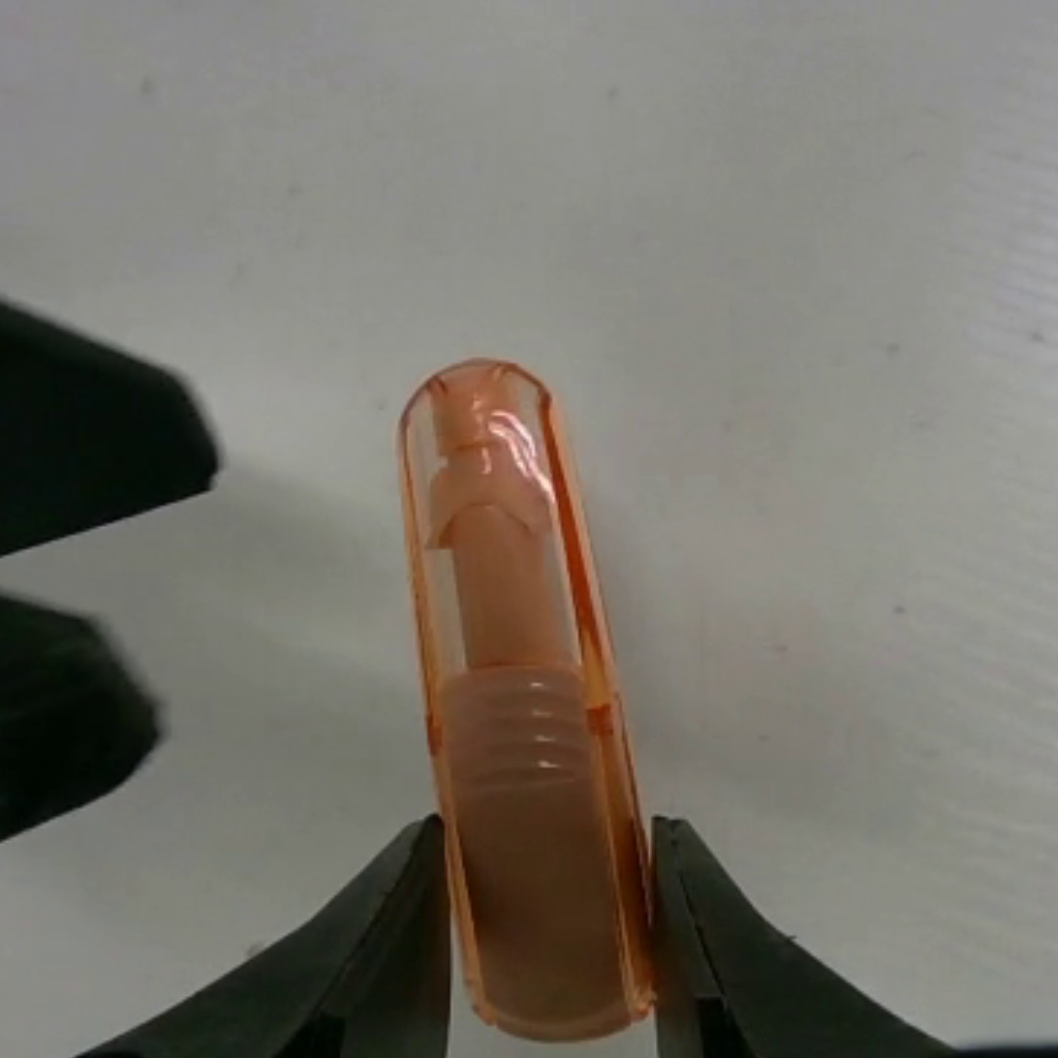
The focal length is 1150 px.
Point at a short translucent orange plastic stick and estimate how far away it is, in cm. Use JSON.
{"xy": [518, 719], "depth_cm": 13.8}
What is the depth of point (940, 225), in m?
0.18
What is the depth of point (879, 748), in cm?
19.1
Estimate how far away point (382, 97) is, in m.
0.20
